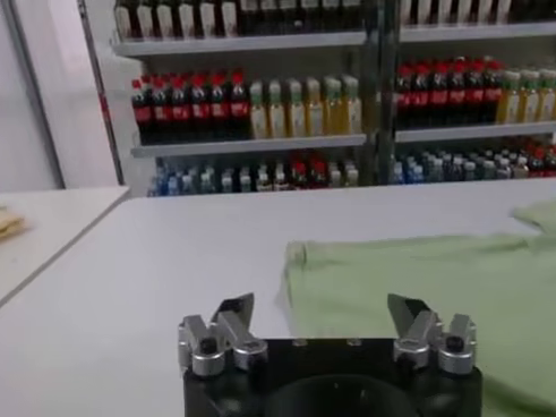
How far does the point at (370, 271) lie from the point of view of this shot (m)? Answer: around 0.408 metres
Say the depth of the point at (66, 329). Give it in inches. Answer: around 13.8 inches
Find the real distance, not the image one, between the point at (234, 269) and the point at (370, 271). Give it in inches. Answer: around 6.1 inches
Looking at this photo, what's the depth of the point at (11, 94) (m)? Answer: around 2.003 metres
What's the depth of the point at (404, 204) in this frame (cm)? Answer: around 58.0 centimetres
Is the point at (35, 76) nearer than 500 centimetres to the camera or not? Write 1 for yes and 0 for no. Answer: 1
